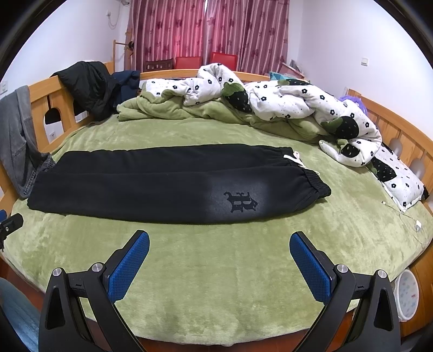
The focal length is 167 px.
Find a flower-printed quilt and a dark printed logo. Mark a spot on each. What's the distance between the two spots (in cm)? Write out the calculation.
Flower-printed quilt: pixel (292, 102), depth ≈ 63.5 cm
Dark printed logo: pixel (240, 202), depth ≈ 36.5 cm
Difference in the image plane ≈ 49.6 cm
Depth difference = 63.5 − 36.5 = 27.0 cm
Straight-line distance = √(difference in the image plane² + depth difference²) = √(49.6² + 27.0²) = 56.5 cm
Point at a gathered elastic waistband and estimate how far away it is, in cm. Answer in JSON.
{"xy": [317, 187], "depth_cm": 40.4}
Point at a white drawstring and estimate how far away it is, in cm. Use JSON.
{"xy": [294, 158], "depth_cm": 50.7}
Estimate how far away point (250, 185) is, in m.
0.399
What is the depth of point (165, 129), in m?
0.699
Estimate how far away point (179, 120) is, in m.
0.802
